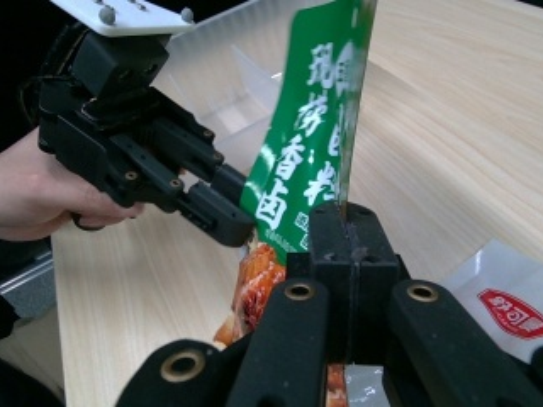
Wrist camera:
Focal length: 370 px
Between the spot at pixel 313,60 and the spot at pixel 413,177, the lens is nearest to the spot at pixel 313,60.
Measured from the camera, the farther of the spot at pixel 453,260 and the spot at pixel 408,107 is the spot at pixel 408,107.
Along the camera's viewing axis, the spot at pixel 399,46 is 17.3 inches out.
The distance between the lens and the spot at pixel 392,177 is 12.3 inches.
The distance from the camera to the spot at pixel 197,231 is 13.1 inches.
From the spot at pixel 408,107 to the spot at pixel 453,260 it is 7.1 inches.
